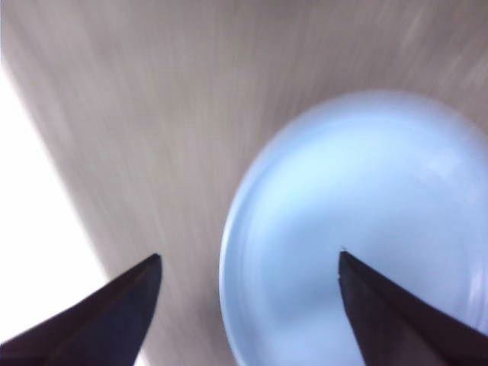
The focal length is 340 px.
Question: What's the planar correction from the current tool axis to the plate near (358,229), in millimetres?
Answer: right by 68 mm / down by 35 mm

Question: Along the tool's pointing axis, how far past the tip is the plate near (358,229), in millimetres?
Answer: 88 mm

